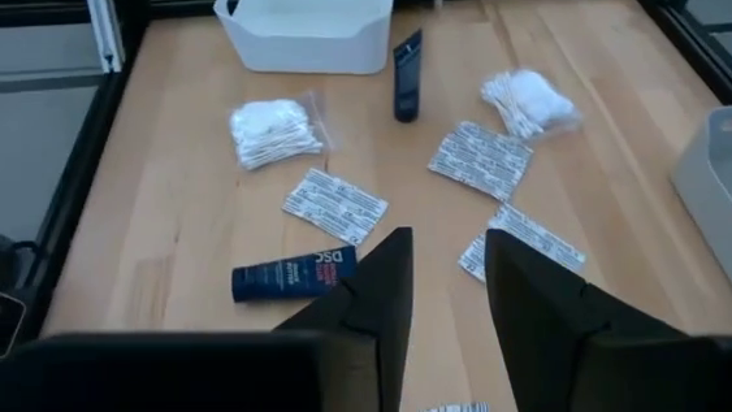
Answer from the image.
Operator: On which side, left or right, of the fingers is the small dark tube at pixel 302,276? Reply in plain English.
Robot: Measured against the claw, the small dark tube at pixel 302,276 lies left.
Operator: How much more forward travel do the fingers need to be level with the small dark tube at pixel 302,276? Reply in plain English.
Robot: To be level with the small dark tube at pixel 302,276, the gripper must still advance 20.3 centimeters.
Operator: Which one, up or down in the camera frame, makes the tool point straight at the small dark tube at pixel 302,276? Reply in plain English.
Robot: In the wrist camera frame, the gripper points at the small dark tube at pixel 302,276 by going down.
